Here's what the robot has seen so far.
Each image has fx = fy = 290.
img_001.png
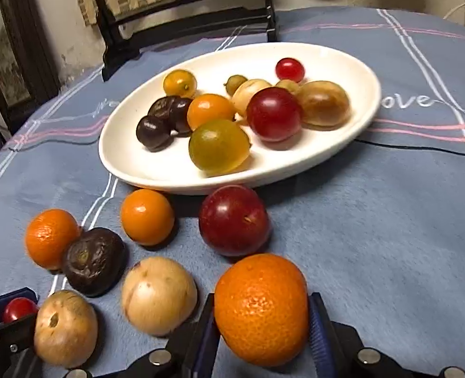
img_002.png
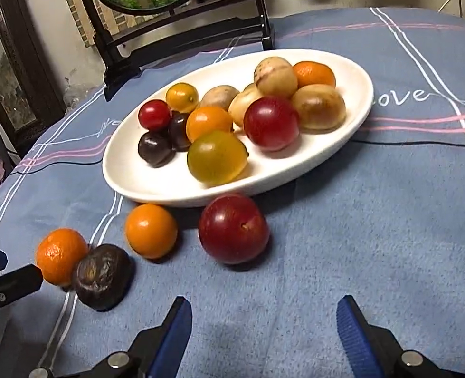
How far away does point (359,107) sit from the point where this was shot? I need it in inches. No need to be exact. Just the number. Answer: 8
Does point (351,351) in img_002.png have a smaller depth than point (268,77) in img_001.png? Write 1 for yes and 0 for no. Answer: 1
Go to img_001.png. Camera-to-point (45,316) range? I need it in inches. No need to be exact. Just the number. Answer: 5
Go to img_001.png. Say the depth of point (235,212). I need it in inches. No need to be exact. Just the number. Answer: 6
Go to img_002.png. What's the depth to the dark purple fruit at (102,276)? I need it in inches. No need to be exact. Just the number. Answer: 7
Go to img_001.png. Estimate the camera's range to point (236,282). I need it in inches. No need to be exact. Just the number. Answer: 4
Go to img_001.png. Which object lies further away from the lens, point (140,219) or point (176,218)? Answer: point (176,218)
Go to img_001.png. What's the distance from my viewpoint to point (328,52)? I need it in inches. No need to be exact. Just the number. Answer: 11
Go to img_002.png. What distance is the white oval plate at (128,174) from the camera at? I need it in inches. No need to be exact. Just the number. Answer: 10
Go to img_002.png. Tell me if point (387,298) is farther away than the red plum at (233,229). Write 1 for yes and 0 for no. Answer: 0
